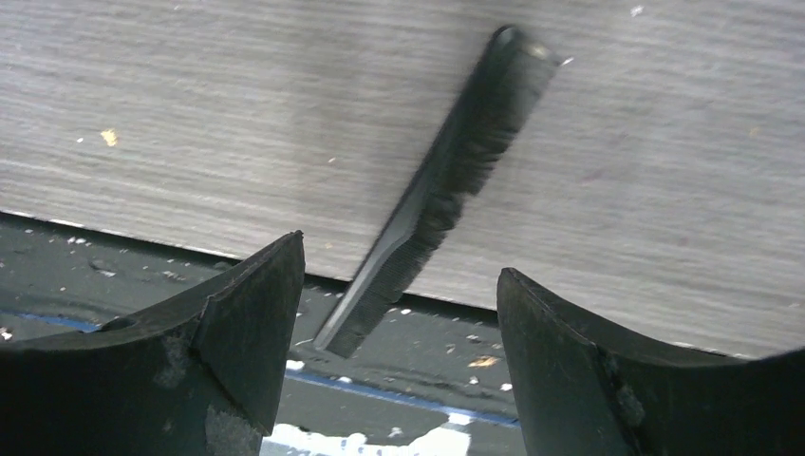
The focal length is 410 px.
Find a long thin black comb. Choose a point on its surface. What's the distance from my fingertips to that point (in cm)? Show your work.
Where the fingertips would meet: pixel (396, 276), depth ≈ 14.9 cm
Long thin black comb: pixel (515, 68), depth ≈ 13.9 cm
Ahead = object depth - fingertip depth = 13.9 - 14.9 = -1.0 cm
Right of the fingertips ≈ 4.1 cm
Down from the fingertips ≈ -7.2 cm
Distance = √(ahead² + right² + down²) = √((-1.0)² + 4.1² + (-7.2)²) = 8.3 cm
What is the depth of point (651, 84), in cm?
13.5
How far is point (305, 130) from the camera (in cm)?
16.2
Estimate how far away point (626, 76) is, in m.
0.135
